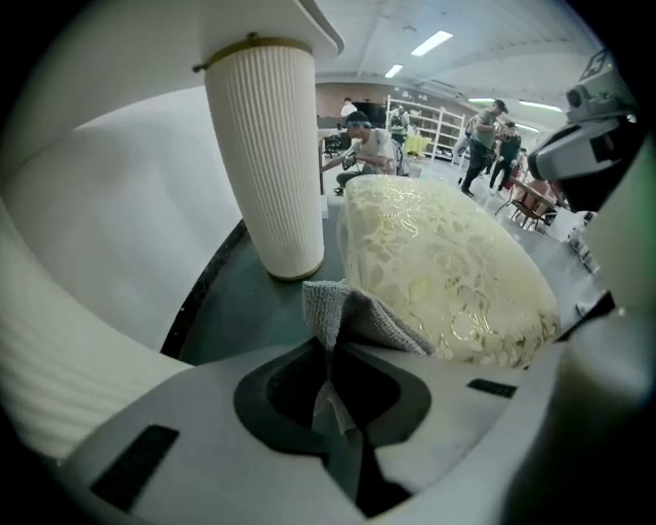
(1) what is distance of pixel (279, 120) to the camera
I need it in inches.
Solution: 10.4 in.
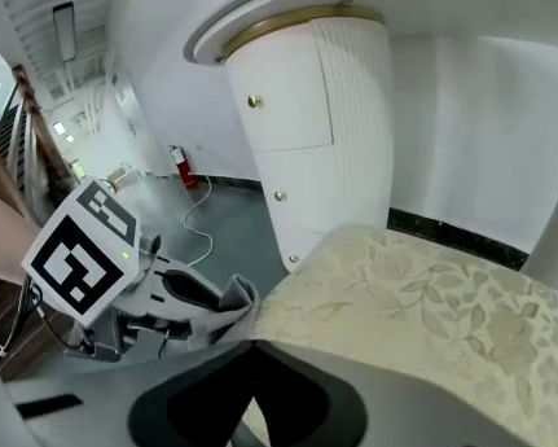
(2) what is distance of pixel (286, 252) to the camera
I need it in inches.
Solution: 25.5 in.
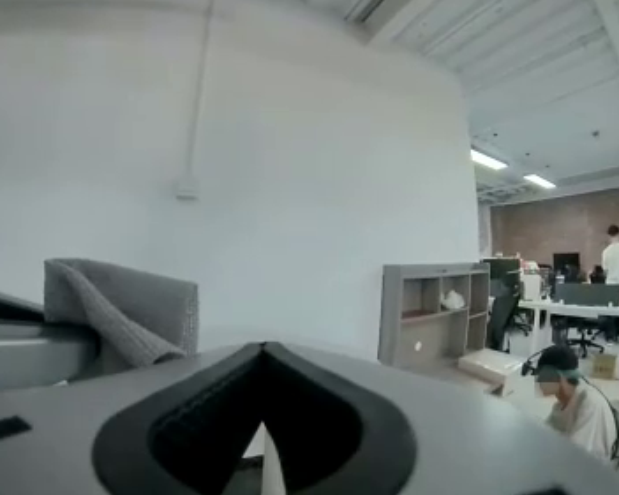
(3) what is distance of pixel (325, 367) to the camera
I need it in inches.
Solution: 3.5 in.
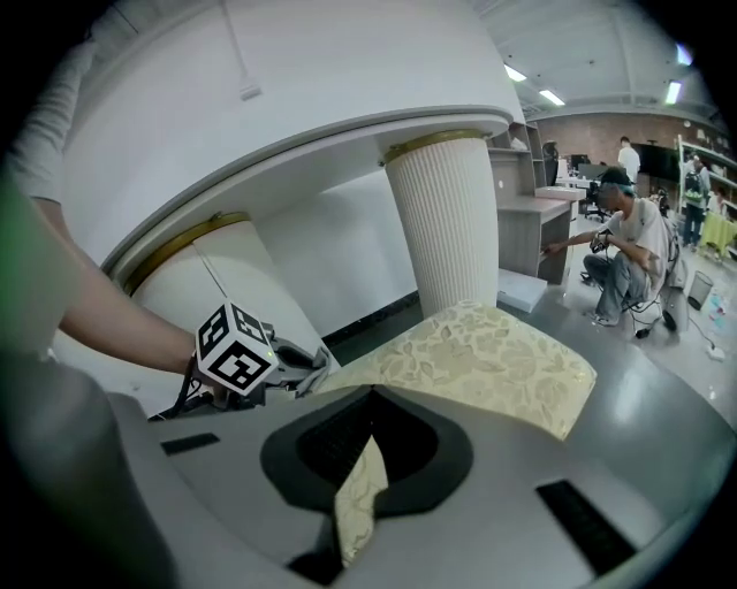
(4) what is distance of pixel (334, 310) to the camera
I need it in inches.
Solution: 35.1 in.
